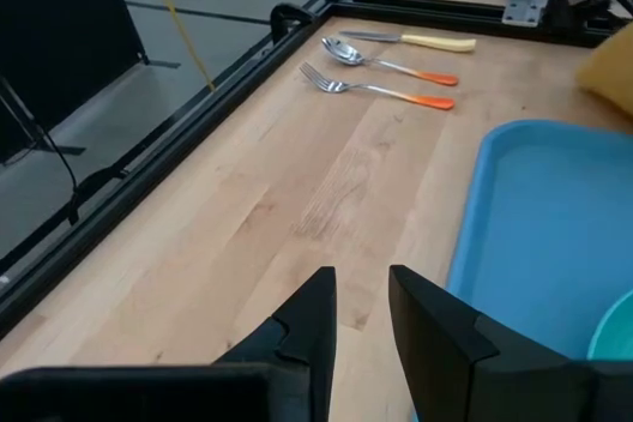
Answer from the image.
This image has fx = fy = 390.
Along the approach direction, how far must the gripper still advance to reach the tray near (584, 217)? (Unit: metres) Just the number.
0.230

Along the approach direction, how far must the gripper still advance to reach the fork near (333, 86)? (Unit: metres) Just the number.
0.448

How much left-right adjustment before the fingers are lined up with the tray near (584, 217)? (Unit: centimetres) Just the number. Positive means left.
-22.7

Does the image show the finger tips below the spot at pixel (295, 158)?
yes

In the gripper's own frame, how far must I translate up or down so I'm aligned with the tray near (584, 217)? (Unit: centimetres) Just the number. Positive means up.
-7.0

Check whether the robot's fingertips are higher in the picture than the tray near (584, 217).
no

